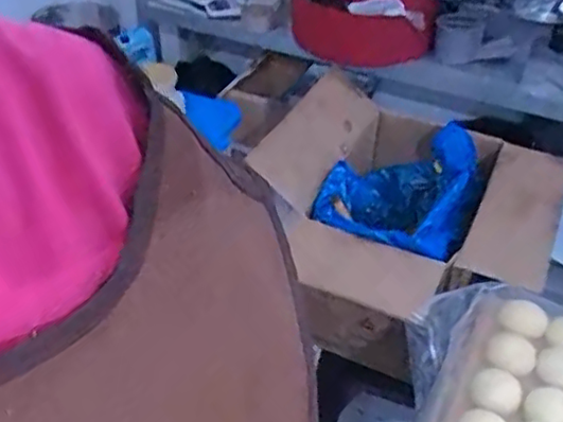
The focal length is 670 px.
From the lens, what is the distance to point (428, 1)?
1708mm

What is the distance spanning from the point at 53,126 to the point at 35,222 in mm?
29

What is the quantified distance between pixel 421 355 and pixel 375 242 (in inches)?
6.38

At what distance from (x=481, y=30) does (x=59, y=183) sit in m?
1.89

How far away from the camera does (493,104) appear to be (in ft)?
6.15

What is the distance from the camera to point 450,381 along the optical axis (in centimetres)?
71.3

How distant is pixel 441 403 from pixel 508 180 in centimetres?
51.9

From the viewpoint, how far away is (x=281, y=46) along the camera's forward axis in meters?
1.95

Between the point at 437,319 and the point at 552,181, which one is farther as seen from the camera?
the point at 552,181

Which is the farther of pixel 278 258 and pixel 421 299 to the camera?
pixel 421 299

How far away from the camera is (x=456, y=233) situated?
103.3 centimetres

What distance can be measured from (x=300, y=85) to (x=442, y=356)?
1293mm

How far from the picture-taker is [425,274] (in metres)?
0.83

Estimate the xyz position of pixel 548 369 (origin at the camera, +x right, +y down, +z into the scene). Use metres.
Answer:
(0.283, 0.168, 0.713)

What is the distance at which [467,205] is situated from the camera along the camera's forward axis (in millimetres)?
1039

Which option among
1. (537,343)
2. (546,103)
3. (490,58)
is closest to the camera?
(537,343)

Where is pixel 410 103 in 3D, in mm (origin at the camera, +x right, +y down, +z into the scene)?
(408, -340, 2135)

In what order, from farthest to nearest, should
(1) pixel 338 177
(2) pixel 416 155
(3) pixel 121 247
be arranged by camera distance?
(2) pixel 416 155 > (1) pixel 338 177 > (3) pixel 121 247

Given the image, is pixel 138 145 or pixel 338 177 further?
pixel 338 177

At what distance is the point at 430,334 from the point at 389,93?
1525mm

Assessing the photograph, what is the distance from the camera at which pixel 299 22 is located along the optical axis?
6.225 ft

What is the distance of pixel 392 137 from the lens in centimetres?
122.4

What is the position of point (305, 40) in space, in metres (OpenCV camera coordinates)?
(0.068, -0.476, 1.891)
